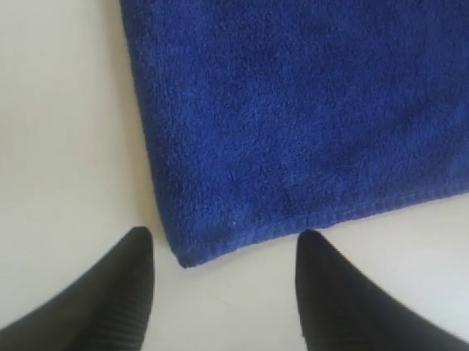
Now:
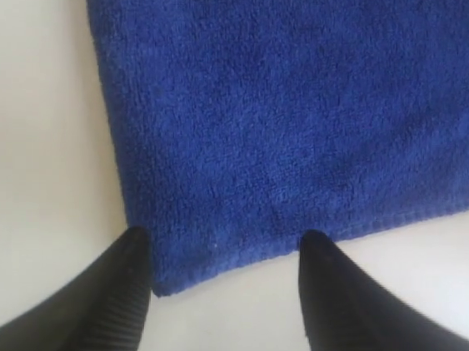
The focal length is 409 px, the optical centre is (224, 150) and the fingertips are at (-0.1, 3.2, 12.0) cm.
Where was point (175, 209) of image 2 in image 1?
[199, 190]
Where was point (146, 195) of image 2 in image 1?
[174, 178]
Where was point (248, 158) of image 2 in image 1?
[263, 145]
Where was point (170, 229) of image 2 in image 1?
[195, 208]
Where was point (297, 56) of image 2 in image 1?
[307, 53]
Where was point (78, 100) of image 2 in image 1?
[114, 94]
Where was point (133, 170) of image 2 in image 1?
[163, 156]
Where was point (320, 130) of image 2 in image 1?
[327, 120]
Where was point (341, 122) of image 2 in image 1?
[346, 112]
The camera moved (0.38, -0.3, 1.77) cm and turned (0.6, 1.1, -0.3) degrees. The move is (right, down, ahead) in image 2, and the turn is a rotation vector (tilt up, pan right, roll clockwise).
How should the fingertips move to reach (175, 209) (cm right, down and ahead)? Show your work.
Match in image 1: (199, 190)
Lens distortion: small
With the camera's turn undone = (199, 190) rotated by (-0.6, -1.1, 0.3) degrees = (191, 194)
Disparity in x = 191 - 175 = 16 px
Pixels from centre = 191 - 224 = -33 px
Depth = (focal length · move right - pixels from centre · move ahead) / disparity = (409 · 0.38 - (-33) · 1.77) / 16 = (155.42 - (-58.41)) / 16 = 213.83 / 16 = 13.4 cm
Right of the camera = (x - centre x) · depth / focal length = (175 - 224) · 13.4 / 409 = -1.6 cm
Down from the camera = (y - centre y) · depth / focal length = (209 - 150) · 13.4 / 409 = 1.9 cm
From the fingertips = (right, down, depth) - fingertips = (-1.6, 1.9, 13.4) - (-0.1, 3.2, 12.0) = (-1.5, -1.3, 1.4) cm
Between the fingers? no
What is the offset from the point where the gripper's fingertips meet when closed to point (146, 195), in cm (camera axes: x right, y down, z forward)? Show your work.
Match in image 1: (174, 178)
Lens distortion: small
With the camera's turn undone = (174, 178) rotated by (-0.6, -1.1, 0.3) degrees = (166, 182)
Disparity in x = 166 - 146 = 20 px
Pixels from centre = 166 - 224 = -58 px
Depth = (focal length · move right - pixels from centre · move ahead) / disparity = (409 · 0.38 - (-58) · 1.77) / 20 = (155.42 - (-102.66)) / 20 = 258.08 / 20 = 12.9 cm
Right of the camera = (x - centre x) · depth / focal length = (146 - 224) · 12.9 / 409 = -2.5 cm
Down from the camera = (y - centre y) · depth / focal length = (195 - 150) · 12.9 / 409 = 1.4 cm
From the fingertips = (right, down, depth) - fingertips = (-2.5, 1.4, 12.9) - (-0.1, 3.2, 12.0) = (-2.4, -1.8, 0.9) cm
Between the fingers? maybe
